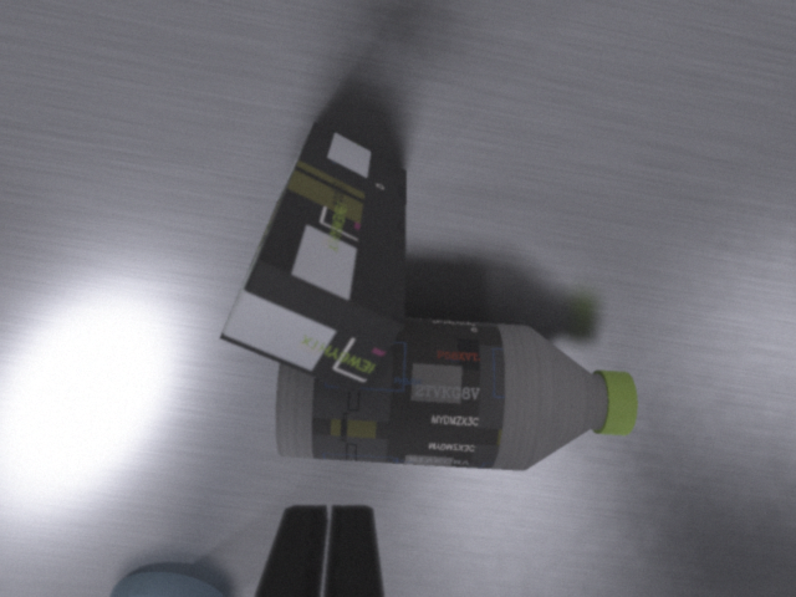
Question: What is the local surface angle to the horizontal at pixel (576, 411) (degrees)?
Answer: 44

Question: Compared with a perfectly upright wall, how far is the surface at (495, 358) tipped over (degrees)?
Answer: 20

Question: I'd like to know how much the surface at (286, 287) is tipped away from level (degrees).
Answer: 0

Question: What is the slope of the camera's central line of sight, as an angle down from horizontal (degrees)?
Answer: 55

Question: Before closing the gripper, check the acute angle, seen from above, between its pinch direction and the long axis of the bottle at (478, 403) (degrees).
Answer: 3

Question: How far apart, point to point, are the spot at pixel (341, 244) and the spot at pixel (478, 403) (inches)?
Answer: 4

